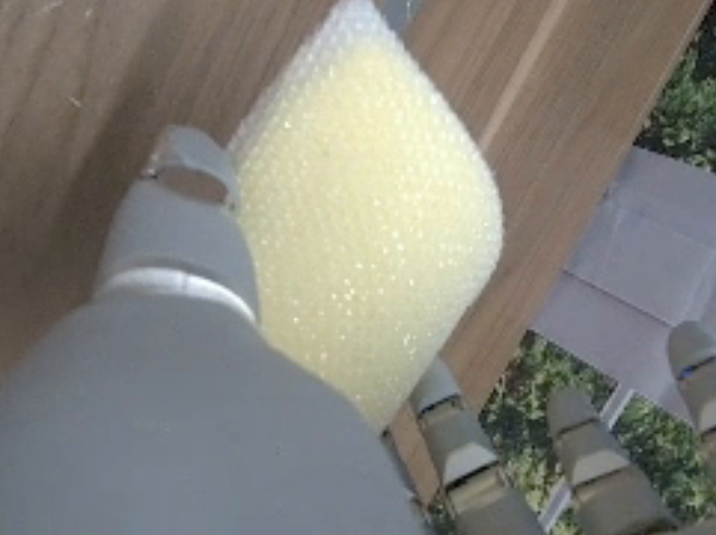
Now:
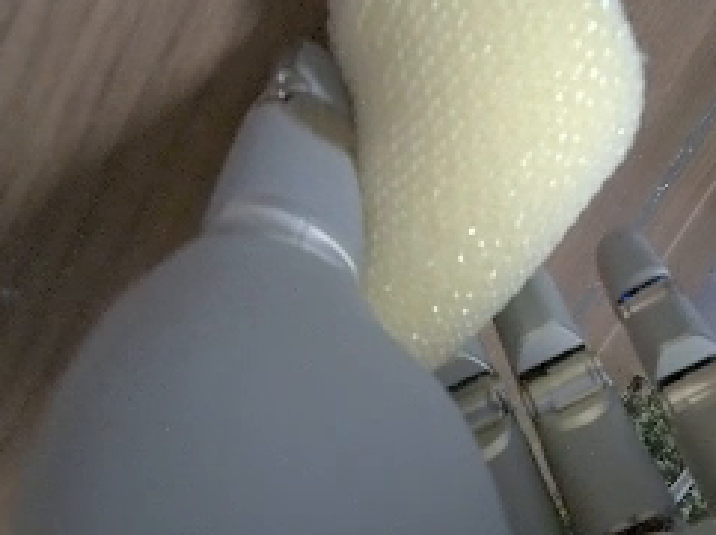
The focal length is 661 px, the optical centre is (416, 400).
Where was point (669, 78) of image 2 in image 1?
out of view
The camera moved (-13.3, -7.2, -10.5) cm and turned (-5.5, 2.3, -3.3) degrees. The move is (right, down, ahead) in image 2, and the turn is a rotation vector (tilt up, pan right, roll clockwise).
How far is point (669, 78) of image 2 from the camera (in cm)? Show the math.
Match in image 1: out of view, so can't triangulate
Estimated depth ≈ 28.6 cm
